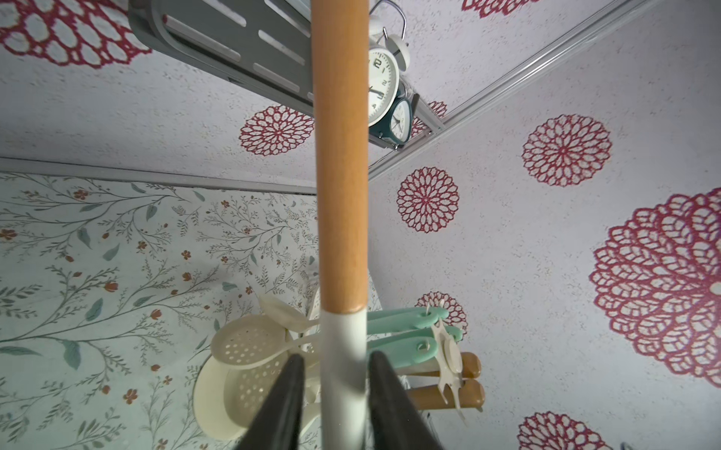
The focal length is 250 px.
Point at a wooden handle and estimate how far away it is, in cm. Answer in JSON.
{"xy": [336, 44], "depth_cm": 6.2}
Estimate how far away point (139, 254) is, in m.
0.42
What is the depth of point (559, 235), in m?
0.64
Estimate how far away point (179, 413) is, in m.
0.38
